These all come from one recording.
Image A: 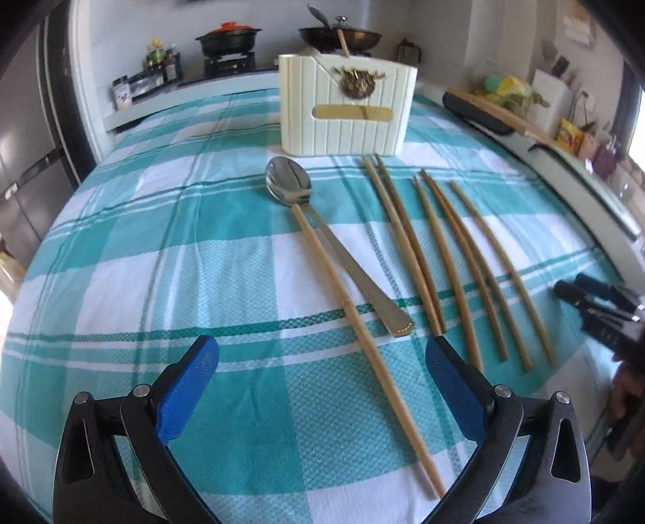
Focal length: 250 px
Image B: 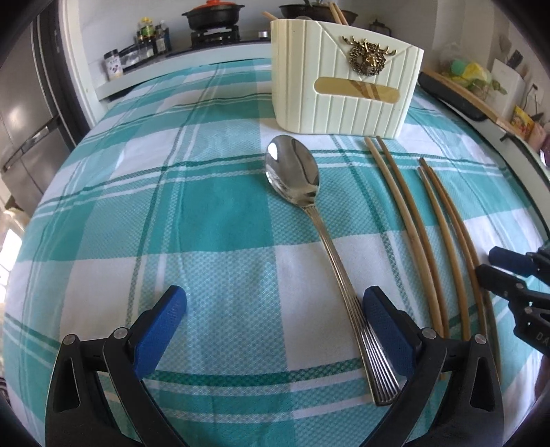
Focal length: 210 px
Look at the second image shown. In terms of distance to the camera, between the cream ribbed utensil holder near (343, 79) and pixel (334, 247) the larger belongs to the cream ribbed utensil holder near (343, 79).
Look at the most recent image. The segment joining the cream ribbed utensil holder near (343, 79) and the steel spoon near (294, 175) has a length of 11.6 centimetres.
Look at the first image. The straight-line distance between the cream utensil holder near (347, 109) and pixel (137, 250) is 26.0 centimetres.
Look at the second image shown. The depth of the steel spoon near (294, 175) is 15.4 centimetres.
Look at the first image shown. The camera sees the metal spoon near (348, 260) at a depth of 17.5 centimetres.
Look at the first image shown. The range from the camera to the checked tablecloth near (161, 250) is 17.9 centimetres.
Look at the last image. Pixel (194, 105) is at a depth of 27.6 centimetres.
